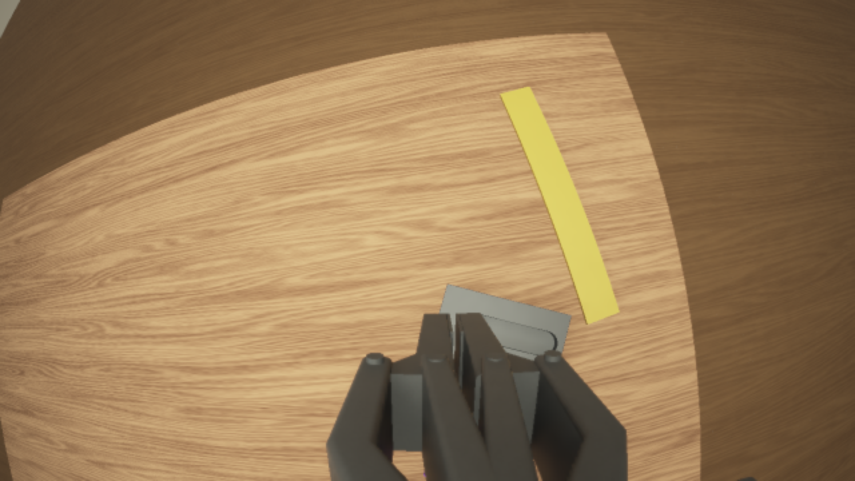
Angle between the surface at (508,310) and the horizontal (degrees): 0
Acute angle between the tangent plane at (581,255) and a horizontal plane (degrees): 0
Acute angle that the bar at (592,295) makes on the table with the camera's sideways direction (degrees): 73
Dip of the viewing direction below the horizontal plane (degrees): 77
